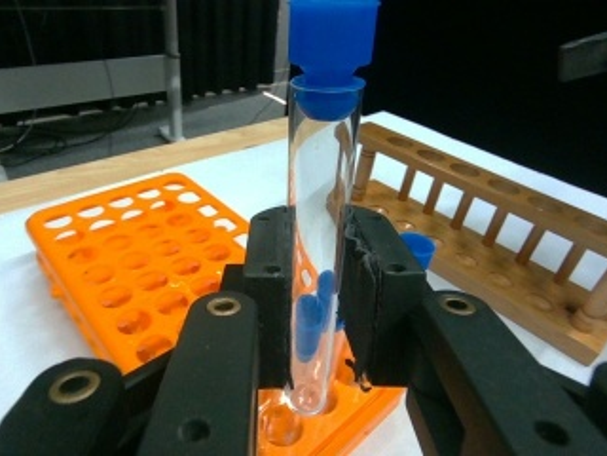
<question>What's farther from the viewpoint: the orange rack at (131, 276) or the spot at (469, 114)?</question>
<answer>The spot at (469, 114) is deeper.</answer>
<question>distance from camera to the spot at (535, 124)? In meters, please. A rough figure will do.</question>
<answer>Roughly 1.04 meters.</answer>
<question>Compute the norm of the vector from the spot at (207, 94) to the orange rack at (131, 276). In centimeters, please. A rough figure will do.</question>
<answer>approx 242 centimeters</answer>
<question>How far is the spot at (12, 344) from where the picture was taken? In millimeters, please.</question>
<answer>Close to 240 millimeters.</answer>
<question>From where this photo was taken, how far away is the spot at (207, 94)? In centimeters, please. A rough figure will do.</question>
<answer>Estimated at 245 centimeters.</answer>
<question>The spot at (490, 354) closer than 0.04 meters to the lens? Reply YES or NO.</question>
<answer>NO.</answer>
